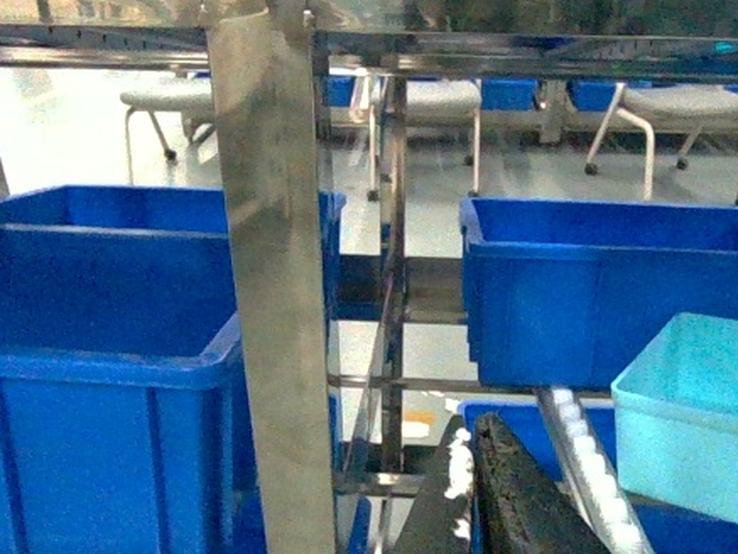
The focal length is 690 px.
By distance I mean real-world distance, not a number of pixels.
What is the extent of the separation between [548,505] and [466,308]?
732mm

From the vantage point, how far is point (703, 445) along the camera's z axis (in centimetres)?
53.5

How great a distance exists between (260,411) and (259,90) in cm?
14.8

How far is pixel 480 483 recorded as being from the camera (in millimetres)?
91

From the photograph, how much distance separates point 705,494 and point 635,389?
11.2 cm

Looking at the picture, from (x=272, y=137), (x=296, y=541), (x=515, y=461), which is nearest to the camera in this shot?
(x=515, y=461)

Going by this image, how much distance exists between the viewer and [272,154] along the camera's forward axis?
26.7 cm

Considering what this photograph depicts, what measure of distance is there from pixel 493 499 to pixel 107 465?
0.418m

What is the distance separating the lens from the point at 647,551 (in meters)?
0.496

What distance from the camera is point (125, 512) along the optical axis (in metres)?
0.459

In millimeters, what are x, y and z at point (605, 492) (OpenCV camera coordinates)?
(205, 188, 580)

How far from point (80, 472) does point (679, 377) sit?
0.620 m

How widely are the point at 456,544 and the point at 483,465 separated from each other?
1.9cm

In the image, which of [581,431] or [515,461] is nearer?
[515,461]

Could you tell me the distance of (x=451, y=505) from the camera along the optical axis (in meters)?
0.077

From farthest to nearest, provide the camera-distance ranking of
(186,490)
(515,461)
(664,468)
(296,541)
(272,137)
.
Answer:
(664,468)
(186,490)
(296,541)
(272,137)
(515,461)

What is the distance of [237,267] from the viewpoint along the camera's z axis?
29.1cm

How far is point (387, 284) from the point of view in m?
1.025

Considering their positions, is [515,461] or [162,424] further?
[162,424]

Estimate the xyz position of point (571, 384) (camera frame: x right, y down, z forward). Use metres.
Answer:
(0.237, 0.127, 0.789)

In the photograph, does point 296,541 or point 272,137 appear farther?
point 296,541

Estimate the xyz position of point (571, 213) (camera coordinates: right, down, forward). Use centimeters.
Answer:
(31.9, -10.0, 106.4)

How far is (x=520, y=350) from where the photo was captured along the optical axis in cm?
79.1
